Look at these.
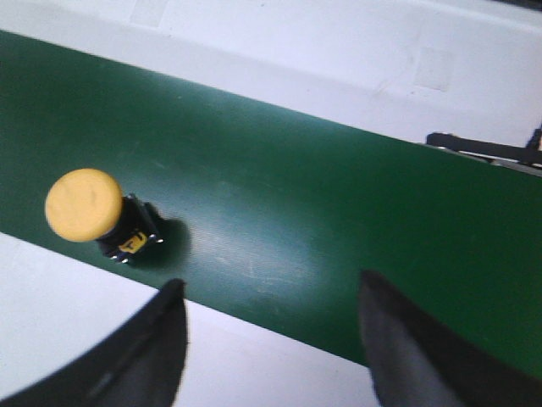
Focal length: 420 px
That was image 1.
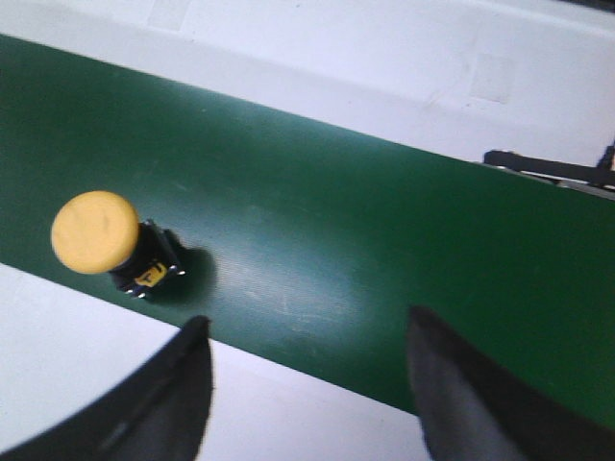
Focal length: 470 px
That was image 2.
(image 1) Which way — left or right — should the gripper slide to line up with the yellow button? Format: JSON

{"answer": "left"}

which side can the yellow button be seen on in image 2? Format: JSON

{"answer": "left"}

